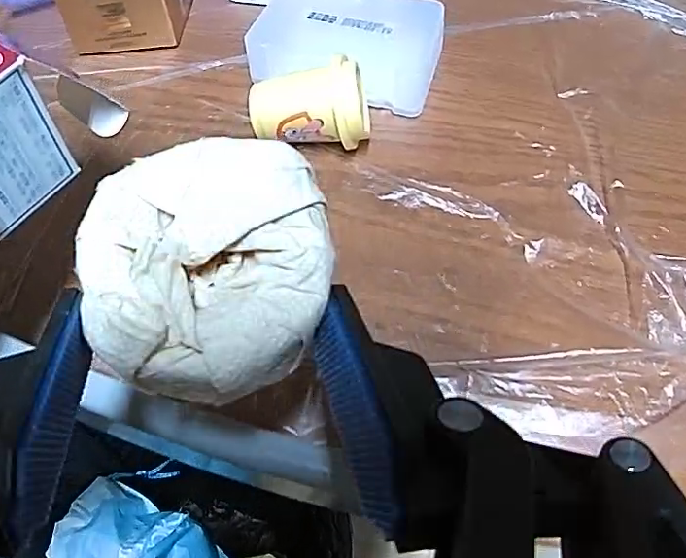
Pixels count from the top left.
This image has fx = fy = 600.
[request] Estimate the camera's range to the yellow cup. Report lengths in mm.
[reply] 213 mm
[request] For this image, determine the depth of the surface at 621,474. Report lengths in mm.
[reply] 75 mm
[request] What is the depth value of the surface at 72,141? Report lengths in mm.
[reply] 241 mm
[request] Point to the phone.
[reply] not in this picture
